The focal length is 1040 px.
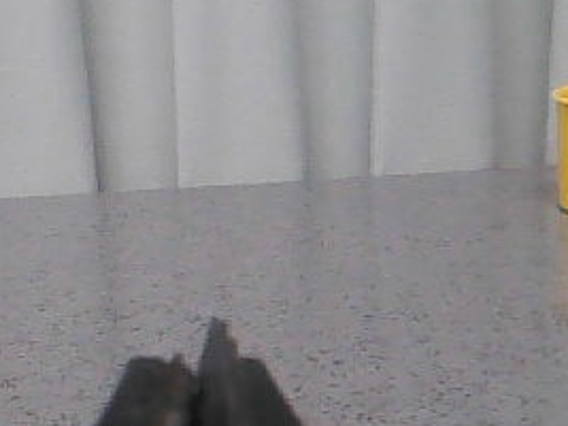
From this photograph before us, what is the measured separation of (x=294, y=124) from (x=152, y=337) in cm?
28.8

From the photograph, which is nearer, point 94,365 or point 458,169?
point 94,365

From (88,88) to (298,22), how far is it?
5.95 inches

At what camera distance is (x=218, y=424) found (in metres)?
0.10

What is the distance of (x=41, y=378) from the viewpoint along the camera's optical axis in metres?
0.43

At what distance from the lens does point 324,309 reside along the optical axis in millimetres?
488

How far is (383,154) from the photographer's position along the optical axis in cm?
73.0

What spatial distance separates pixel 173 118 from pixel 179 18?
0.07 m

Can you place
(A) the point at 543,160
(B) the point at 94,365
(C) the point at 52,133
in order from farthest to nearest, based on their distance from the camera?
(A) the point at 543,160 → (C) the point at 52,133 → (B) the point at 94,365

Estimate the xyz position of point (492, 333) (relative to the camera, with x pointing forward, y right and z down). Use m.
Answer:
(0.455, 0.088, 0.051)

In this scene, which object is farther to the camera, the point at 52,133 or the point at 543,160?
the point at 543,160

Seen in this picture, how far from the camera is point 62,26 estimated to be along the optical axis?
687 mm

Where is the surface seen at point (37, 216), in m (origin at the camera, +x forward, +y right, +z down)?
(0.675, -0.162, 0.002)

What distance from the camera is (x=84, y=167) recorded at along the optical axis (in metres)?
0.72

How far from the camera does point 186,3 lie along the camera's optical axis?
2.261 feet

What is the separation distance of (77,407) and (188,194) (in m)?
0.33

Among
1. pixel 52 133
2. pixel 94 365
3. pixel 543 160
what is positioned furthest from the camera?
pixel 543 160

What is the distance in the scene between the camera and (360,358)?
0.43 meters

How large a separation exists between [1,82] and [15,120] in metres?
0.03

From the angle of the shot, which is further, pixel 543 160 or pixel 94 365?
pixel 543 160

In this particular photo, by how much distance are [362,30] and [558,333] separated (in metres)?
0.32

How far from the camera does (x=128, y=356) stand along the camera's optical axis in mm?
446

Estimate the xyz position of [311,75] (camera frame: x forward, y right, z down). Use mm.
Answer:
(724, 19, -95)
